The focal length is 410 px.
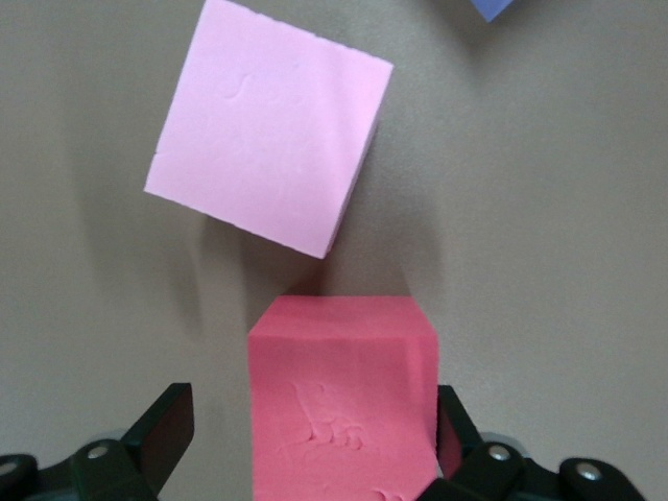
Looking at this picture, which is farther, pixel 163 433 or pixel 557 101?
pixel 557 101

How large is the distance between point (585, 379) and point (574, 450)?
0.036 metres

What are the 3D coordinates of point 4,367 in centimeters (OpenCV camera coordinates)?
(-16.3, 5.5, 19.7)

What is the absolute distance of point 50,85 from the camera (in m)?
0.182

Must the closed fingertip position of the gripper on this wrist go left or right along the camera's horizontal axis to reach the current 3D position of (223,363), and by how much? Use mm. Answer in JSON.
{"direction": "left", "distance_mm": 44}

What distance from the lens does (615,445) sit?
7.54 inches

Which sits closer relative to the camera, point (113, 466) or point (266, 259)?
point (113, 466)

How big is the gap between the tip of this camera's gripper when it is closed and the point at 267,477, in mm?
35

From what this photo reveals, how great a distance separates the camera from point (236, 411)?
19.5 cm

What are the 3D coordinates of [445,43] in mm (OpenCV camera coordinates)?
(47, -92, 175)

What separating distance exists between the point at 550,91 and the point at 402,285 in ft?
0.352

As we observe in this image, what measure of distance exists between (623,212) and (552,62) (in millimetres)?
74

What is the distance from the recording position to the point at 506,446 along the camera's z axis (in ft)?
0.348

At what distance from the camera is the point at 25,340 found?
0.639ft

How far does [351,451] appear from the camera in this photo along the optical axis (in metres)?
0.133

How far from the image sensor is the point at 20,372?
19.7 centimetres

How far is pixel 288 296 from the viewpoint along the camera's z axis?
0.607 feet

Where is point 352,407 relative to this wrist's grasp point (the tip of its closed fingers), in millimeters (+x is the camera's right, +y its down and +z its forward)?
(15, -13, -33)

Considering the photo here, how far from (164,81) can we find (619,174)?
208mm

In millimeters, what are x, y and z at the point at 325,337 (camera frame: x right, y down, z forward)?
(-4, 26, 130)

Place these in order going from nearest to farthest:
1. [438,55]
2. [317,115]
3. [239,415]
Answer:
[317,115], [438,55], [239,415]

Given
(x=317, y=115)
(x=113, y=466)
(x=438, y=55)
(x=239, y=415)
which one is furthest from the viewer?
(x=239, y=415)

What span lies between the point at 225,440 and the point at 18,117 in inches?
7.08

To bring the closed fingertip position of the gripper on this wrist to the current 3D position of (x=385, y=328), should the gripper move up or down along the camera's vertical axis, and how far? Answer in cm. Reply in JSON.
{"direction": "up", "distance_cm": 3.7}

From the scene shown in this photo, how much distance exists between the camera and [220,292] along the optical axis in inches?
7.42

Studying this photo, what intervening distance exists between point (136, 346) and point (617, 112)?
0.803ft

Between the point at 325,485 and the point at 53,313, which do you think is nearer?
the point at 325,485
